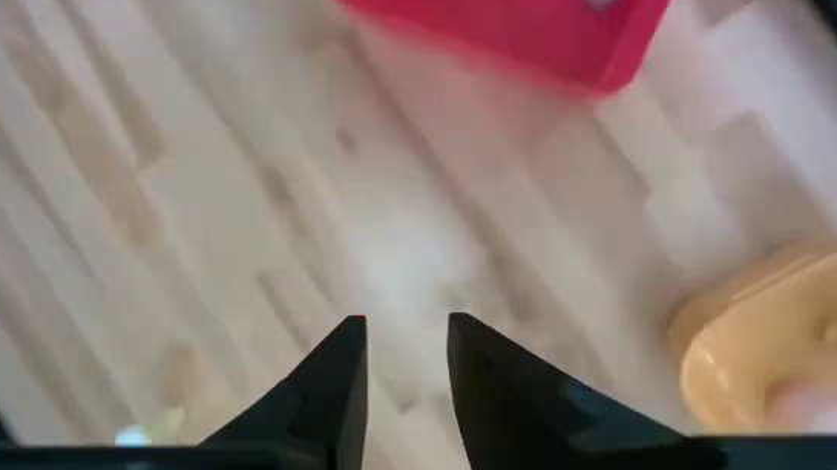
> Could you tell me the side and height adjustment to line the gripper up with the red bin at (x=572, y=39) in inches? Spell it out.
right: five inches, up: three inches
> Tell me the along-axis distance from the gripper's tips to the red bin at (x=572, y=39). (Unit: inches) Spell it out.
ten inches
